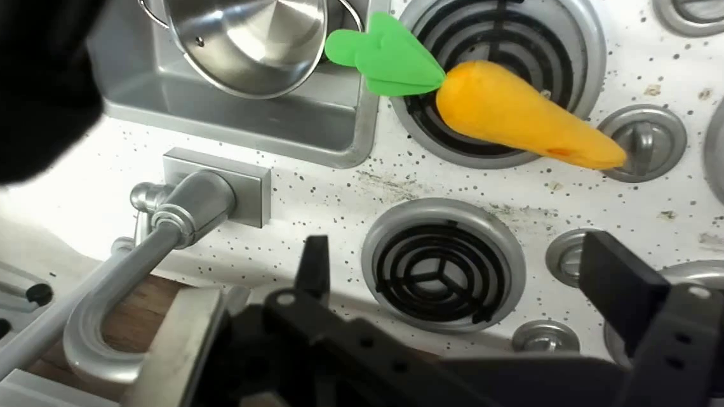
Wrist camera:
quick check: the spot at x=363, y=218 or the spot at x=287, y=4 closer to cam?
Options: the spot at x=363, y=218 | the spot at x=287, y=4
-> the spot at x=287, y=4
distance the faucet at x=180, y=217 and the spot at x=405, y=206
Options: 0.168 m | 0.253 m | 0.111 m
-> 0.168 m
Along the viewing direction, how far away is the faucet at x=180, y=217?
Options: 2.478 m | 0.342 m | 0.662 m | 1.281 m
-> 0.342 m
